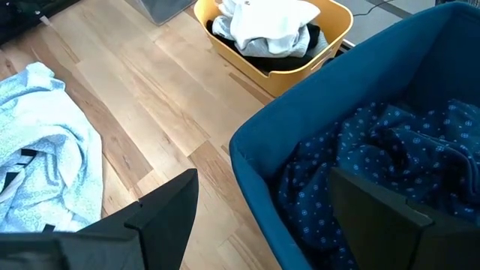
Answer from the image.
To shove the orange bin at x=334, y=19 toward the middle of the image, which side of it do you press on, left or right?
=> Right.
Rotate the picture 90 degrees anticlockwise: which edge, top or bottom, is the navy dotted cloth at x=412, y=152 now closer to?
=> Top.
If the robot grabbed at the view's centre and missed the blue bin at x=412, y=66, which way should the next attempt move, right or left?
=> Right.
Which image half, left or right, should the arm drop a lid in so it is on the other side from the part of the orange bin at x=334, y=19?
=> Left.
